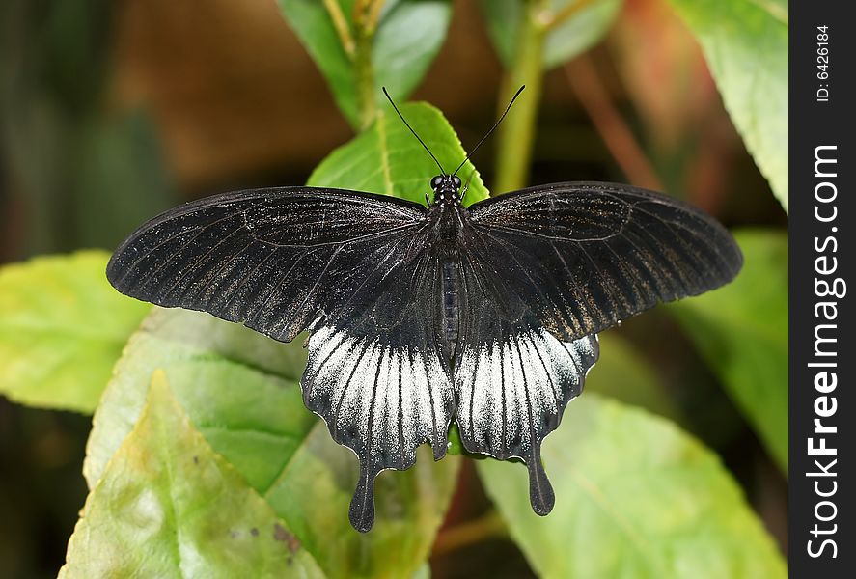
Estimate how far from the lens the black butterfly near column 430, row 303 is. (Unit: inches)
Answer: 10 inches
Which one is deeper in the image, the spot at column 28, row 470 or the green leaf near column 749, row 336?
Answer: The spot at column 28, row 470
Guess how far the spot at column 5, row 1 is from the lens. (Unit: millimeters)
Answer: 428 millimeters
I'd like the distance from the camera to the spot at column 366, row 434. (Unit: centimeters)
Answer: 24 centimeters
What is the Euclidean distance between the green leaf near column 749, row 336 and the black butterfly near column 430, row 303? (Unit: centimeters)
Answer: 10 centimeters
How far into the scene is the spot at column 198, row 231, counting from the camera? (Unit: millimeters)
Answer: 244 millimeters
